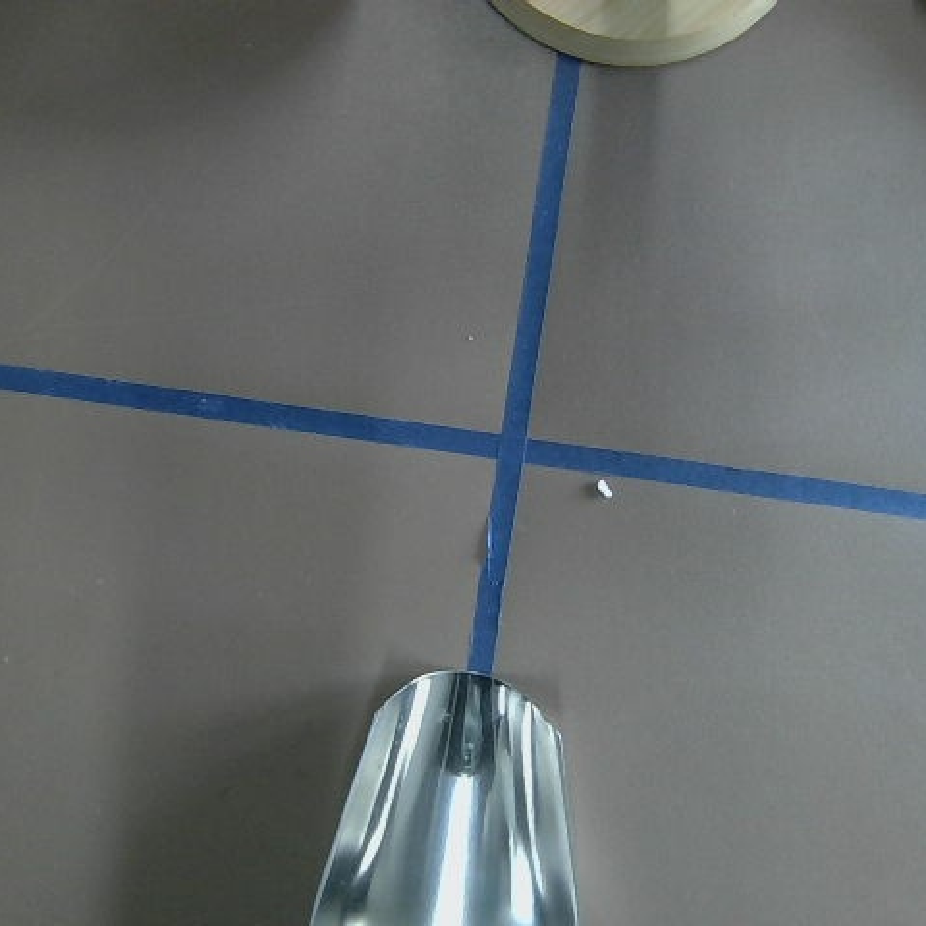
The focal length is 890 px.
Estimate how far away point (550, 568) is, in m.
0.35
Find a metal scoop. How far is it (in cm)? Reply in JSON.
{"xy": [452, 838], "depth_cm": 32.5}
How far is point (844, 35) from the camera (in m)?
0.36
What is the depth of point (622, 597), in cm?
35.0
